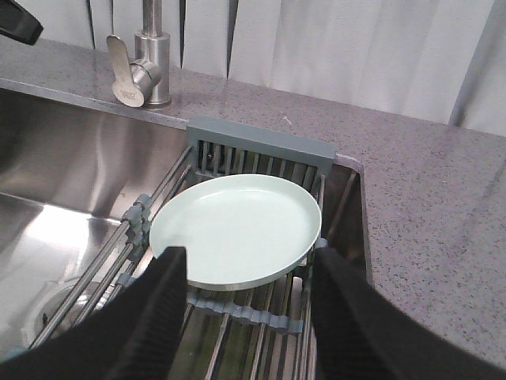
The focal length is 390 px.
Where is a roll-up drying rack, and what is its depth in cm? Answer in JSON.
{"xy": [253, 313], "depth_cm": 37.0}
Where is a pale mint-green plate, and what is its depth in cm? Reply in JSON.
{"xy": [238, 226], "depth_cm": 44.0}
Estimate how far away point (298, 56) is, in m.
0.631
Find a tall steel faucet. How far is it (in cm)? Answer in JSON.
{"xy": [146, 59], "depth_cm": 50.0}
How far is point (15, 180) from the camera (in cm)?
61.2
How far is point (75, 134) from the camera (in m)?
0.552
